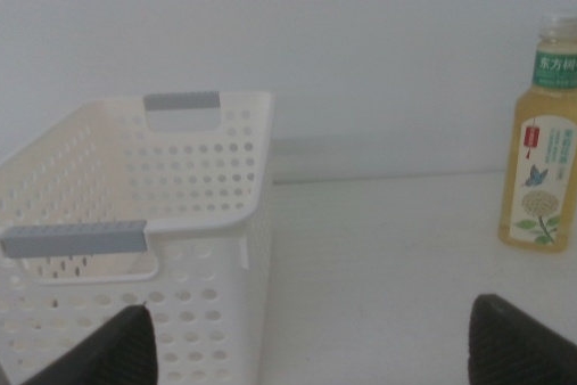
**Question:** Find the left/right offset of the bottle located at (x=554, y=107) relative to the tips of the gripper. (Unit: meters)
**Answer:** 0.20 meters to the right

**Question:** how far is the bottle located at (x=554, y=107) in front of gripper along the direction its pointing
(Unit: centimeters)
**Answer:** 31 centimeters

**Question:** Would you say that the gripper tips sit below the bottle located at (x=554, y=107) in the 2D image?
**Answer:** yes

